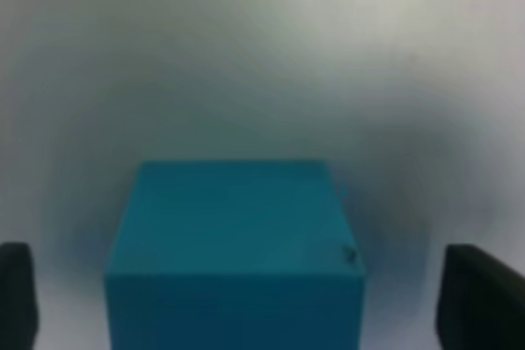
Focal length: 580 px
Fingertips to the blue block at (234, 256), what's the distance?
About 3.2 centimeters
